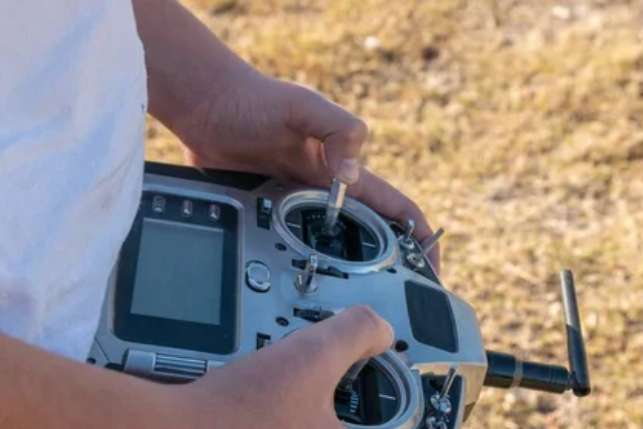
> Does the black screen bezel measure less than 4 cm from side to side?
no
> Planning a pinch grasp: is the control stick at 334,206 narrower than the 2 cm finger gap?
yes
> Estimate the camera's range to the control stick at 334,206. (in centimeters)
70.8 cm
